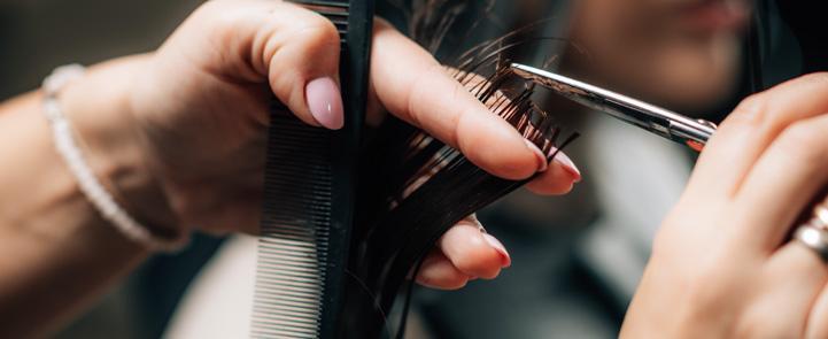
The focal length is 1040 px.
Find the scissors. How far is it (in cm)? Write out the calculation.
Location: (624, 107)
Endpoints: (511, 66), (709, 137)
Apparent span = √((709 − 511)² + (137 − 66)²) = 210 px
Actual span ≈ 6.8 cm
Distance from the camera = focal length × actual span / apparent span = 1040 × 6.8 / 210 = 33.7 cm
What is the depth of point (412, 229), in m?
0.381
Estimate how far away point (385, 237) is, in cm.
38.6
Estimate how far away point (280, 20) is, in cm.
37.2
